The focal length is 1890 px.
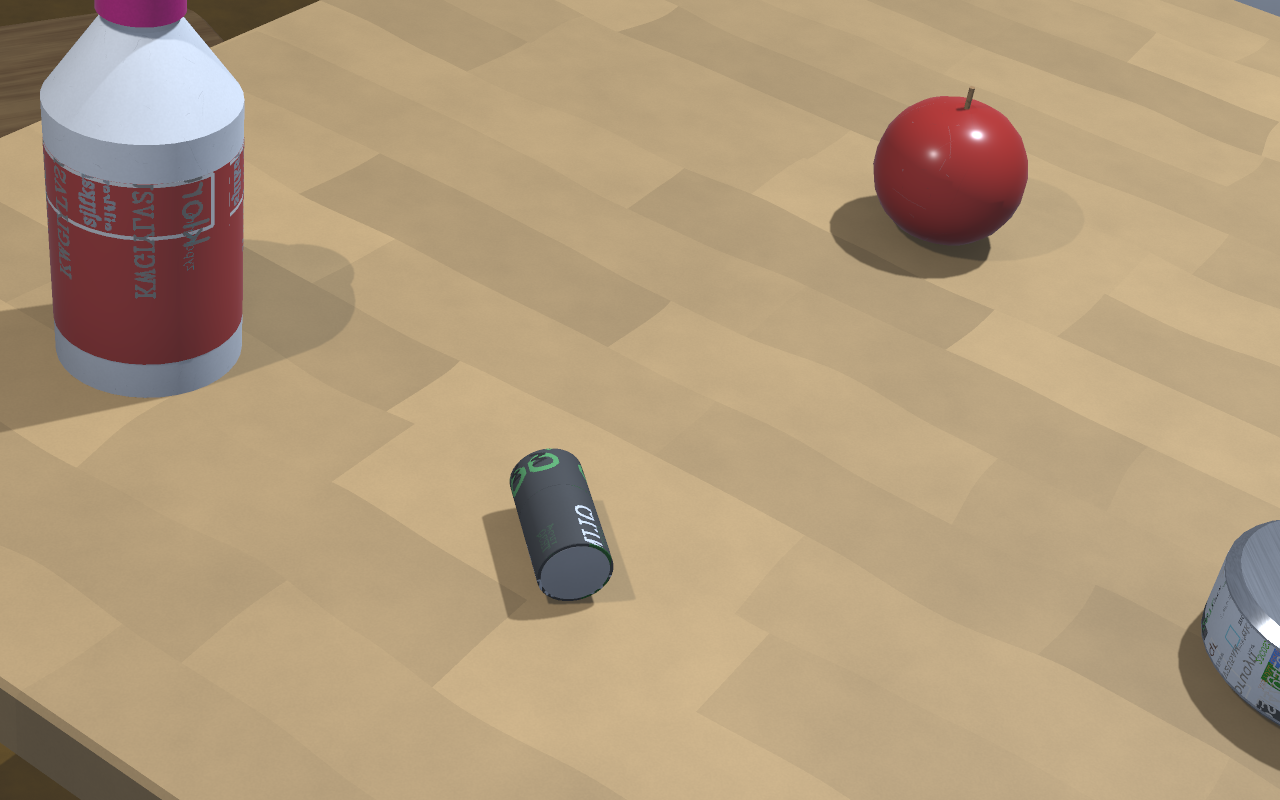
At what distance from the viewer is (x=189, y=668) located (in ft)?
1.920

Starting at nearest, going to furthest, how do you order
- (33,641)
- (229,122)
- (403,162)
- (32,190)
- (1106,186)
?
(33,641) < (229,122) < (32,190) < (403,162) < (1106,186)

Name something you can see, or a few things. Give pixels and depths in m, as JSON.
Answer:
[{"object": "battery", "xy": [560, 525], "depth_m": 0.624}]

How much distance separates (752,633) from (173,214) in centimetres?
24.3

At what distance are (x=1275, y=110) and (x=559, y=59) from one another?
38.5cm

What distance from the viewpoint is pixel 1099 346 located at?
2.628 ft

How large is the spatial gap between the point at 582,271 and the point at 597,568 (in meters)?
0.201

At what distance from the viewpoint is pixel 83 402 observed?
681 mm

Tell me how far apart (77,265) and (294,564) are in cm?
13.4

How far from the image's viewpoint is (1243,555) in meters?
0.644

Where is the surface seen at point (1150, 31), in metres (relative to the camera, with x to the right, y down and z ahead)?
(0.289, -0.208, 1.070)

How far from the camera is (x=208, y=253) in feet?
2.181

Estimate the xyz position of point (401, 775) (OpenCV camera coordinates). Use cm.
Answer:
(-7.1, 11.2, 56.3)

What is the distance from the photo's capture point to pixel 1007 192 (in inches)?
32.20

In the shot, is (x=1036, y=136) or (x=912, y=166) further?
(x=1036, y=136)

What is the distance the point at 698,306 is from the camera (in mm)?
784

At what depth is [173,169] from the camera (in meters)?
0.635

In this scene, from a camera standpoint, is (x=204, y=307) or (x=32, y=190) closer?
(x=204, y=307)
